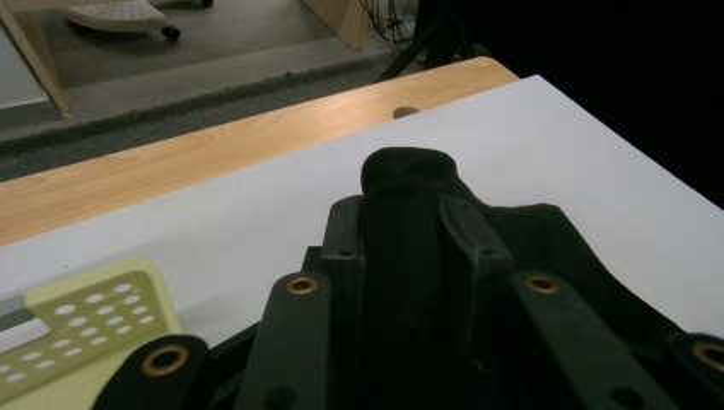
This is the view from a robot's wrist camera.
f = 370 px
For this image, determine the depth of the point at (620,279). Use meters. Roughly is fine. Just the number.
0.37
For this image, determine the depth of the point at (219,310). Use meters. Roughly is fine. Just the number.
0.30
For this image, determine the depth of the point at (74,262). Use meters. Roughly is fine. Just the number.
0.30
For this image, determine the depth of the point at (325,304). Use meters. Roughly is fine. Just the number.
0.07
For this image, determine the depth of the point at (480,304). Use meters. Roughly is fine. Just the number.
0.08
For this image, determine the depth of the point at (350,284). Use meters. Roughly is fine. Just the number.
0.08
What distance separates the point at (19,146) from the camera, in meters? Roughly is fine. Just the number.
1.10
